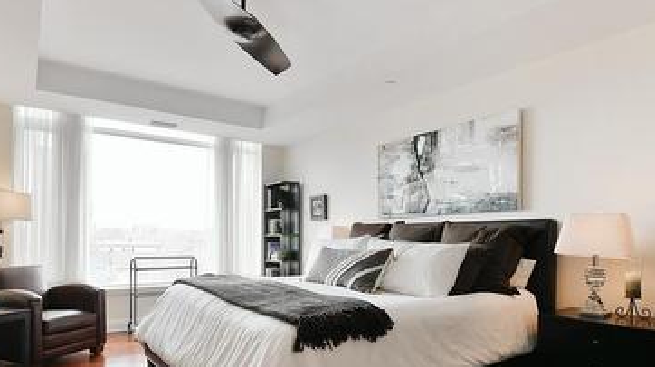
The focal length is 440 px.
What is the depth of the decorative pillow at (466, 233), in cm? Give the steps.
Edges: (444, 227), (485, 226)
Real size ≈ 32.0 cm
Size in the image = sqrt((485 - 444)^2 + (227 - 226)^2) = 41 px
Depth = focal length * real size / size in the image = 440 * 32.0 / 41 = 343.4 cm
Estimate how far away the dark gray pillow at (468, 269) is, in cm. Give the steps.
Edges: (481, 244), (459, 295)
Real size ≈ 35.7 cm
Size in the image = sqrt((481 - 459)^2 + (295 - 244)^2) = 56 px
Depth = focal length * real size / size in the image = 440 * 35.7 / 56 = 280.5 cm
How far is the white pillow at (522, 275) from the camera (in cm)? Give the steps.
Edges: (529, 258), (517, 288)
Real size ≈ 22.6 cm
Size in the image = sqrt((529 - 517)^2 + (288 - 258)^2) = 32 px
Depth = focal length * real size / size in the image = 440 * 22.6 / 32 = 310.8 cm
